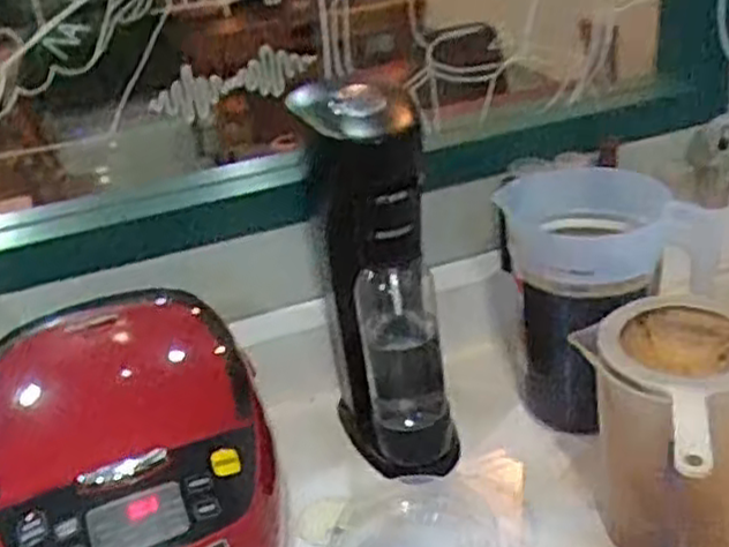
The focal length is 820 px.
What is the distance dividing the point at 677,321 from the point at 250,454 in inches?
15.42

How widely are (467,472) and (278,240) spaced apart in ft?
1.10

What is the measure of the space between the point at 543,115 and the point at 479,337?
0.30 m

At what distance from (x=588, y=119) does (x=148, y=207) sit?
0.55m

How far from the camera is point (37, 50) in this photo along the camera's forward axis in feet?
2.94

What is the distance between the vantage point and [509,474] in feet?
2.90

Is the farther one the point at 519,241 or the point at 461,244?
the point at 461,244

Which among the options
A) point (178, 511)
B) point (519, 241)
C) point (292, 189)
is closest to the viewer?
point (178, 511)

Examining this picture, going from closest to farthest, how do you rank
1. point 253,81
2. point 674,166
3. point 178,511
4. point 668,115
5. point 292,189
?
point 178,511 → point 292,189 → point 253,81 → point 674,166 → point 668,115

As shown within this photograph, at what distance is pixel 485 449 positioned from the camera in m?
0.93

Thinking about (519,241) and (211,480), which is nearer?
(211,480)

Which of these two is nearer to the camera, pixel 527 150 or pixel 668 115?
pixel 527 150

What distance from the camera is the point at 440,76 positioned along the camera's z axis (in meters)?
0.99

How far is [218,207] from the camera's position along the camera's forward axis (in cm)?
93.4

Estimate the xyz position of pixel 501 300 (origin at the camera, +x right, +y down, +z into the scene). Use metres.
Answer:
(0.183, 0.036, 1.099)

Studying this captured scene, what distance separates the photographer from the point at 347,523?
2.779ft

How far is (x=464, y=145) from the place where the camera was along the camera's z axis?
99.0 cm

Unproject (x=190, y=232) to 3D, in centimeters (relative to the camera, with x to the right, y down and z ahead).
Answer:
(-20.1, -4.7, 95.5)

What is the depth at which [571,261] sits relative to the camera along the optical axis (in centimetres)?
80.3

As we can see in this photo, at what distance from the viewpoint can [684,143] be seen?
108.0 centimetres

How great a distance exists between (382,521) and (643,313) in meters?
0.33

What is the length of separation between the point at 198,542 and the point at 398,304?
312mm

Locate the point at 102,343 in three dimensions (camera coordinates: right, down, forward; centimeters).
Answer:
(-28.7, 7.6, 90.6)
